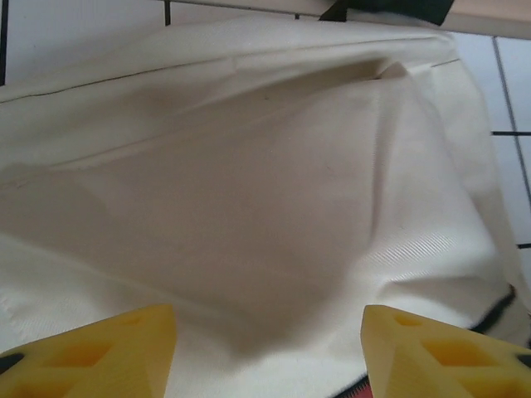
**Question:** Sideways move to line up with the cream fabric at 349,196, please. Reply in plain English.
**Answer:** The horizontal offset in the image from the tool tip to the cream fabric at 349,196 is 3.9cm right.

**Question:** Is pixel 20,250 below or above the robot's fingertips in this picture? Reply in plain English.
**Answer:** In the picture, pixel 20,250 is above the robot's fingertips.

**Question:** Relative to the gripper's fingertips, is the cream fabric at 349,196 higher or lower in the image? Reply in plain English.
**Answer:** In the image, the cream fabric at 349,196 appears higher than the gripper's fingertips.

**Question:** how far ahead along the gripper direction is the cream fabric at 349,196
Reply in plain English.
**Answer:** The remaining forward travel before the fingers are even with the cream fabric at 349,196 is 7.2cm.

